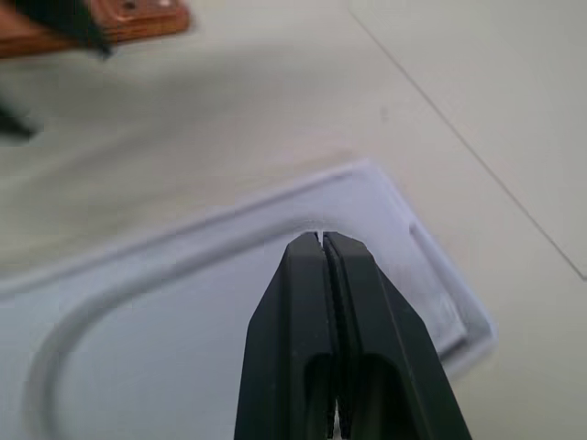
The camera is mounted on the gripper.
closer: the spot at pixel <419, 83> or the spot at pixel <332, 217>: The spot at pixel <332, 217>
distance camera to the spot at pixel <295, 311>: 0.06 m
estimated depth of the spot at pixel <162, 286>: 0.12 m
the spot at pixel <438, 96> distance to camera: 0.24 m
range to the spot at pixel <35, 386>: 0.10 m
